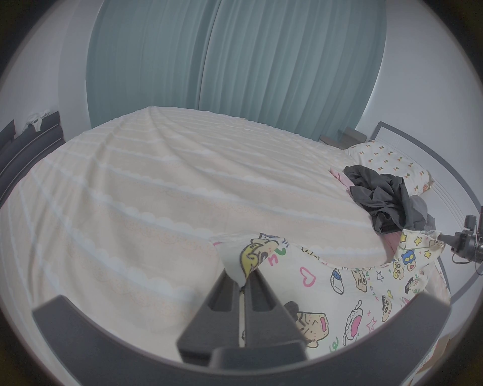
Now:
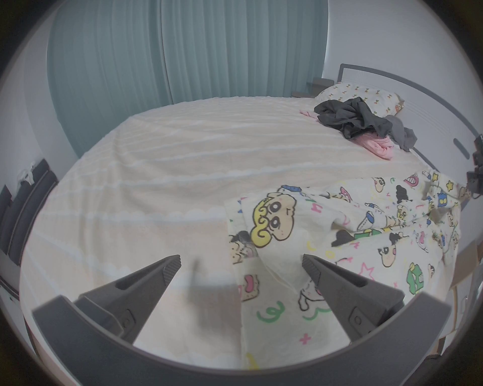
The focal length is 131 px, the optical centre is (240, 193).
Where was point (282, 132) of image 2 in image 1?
[307, 211]
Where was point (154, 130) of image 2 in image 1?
[151, 142]
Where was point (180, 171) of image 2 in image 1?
[138, 255]
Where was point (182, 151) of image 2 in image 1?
[158, 206]
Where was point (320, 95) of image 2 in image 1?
[350, 149]
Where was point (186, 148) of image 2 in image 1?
[166, 202]
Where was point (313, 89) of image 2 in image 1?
[343, 138]
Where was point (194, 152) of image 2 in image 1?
[172, 218]
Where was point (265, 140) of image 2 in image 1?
[281, 225]
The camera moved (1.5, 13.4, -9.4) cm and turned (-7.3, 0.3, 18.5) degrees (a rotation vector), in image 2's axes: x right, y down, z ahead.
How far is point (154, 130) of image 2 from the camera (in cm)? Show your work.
In image 1: (151, 142)
Lens distortion: too large to triangulate
Depth: about 40.7 cm
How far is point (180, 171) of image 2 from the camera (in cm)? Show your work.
In image 1: (138, 255)
Lens distortion: too large to triangulate
Depth: about 22.7 cm
